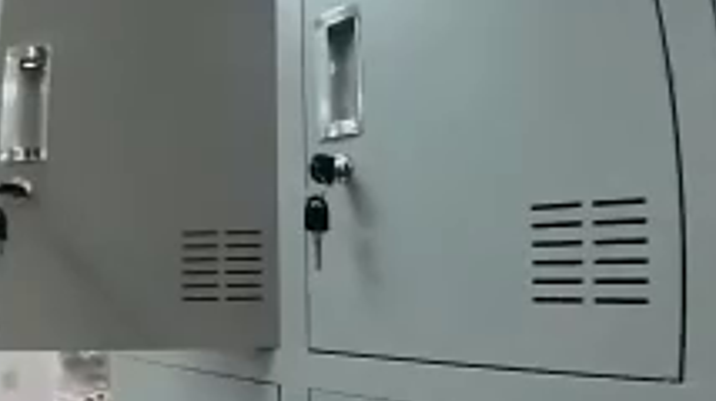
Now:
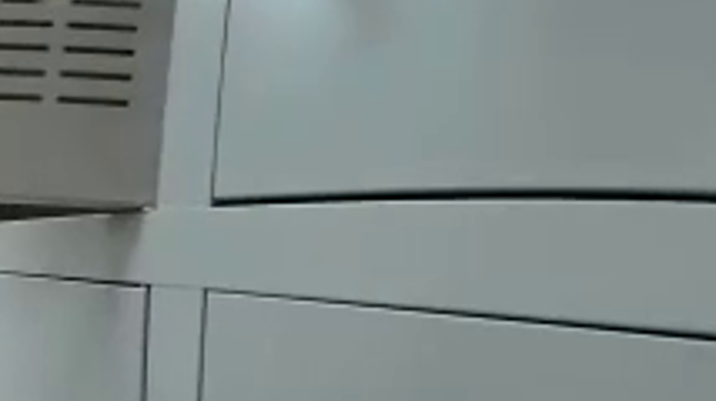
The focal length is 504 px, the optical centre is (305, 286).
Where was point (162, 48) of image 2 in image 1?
[274, 268]
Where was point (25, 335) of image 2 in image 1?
out of view
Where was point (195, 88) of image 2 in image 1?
[295, 294]
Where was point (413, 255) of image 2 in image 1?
[393, 381]
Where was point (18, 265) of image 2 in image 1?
[195, 365]
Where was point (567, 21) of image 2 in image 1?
[447, 293]
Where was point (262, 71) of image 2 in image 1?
[327, 293]
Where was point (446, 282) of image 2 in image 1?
[405, 393]
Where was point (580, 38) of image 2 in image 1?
[451, 301]
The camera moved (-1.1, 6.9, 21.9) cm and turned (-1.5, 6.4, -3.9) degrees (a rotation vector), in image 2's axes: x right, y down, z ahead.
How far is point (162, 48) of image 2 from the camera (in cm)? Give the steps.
Same point in image 1: (274, 268)
Lens distortion: too large to triangulate
Depth: about 19.3 cm
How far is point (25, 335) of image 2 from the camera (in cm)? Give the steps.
Same point in image 1: out of view, so can't triangulate
Depth: about 25.1 cm
